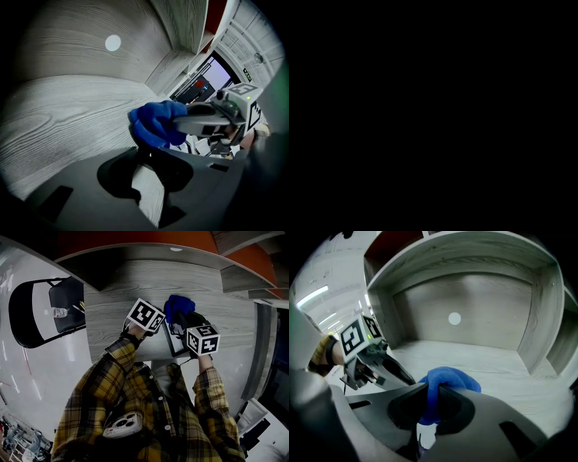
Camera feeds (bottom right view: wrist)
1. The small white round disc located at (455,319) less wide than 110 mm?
yep
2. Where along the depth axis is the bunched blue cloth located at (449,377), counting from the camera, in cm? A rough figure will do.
About 10 cm from the camera.
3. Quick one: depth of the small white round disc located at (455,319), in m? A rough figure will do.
Its depth is about 0.25 m.
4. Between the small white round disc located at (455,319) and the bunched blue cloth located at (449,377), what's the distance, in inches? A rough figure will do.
9 in or so.
